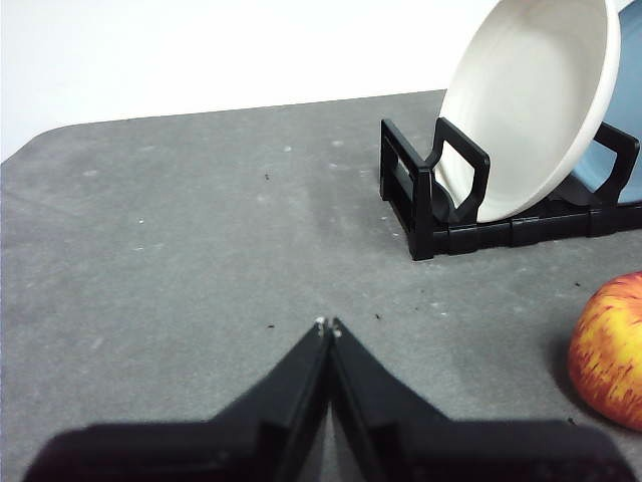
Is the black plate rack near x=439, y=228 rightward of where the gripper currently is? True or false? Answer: True.
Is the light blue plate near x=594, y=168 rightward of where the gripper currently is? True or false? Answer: True.
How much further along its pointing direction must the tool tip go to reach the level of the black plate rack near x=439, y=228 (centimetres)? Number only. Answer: 23
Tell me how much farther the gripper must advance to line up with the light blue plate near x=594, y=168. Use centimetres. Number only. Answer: 30
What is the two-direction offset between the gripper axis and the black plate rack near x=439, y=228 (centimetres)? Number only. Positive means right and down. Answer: 9, 5
